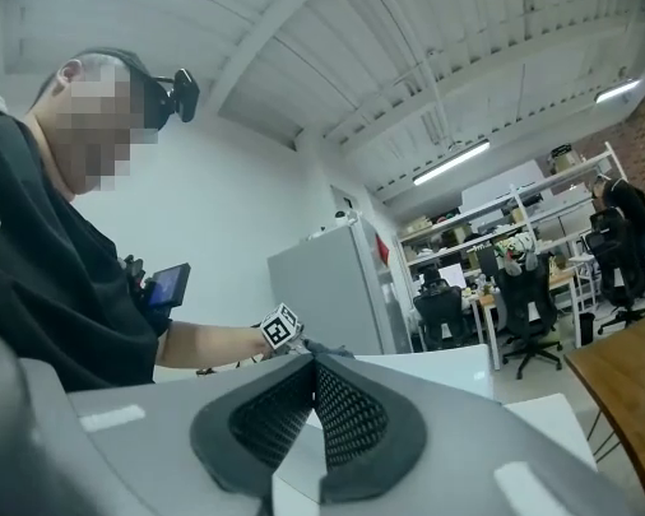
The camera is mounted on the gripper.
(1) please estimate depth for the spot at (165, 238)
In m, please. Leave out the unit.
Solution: 0.77
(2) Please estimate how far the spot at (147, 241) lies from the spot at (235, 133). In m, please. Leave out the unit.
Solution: 1.11
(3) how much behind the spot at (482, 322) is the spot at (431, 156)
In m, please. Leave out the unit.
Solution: 0.53
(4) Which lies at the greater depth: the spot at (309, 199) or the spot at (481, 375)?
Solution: spot at (309, 199)
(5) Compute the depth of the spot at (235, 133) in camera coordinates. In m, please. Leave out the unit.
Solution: 1.31
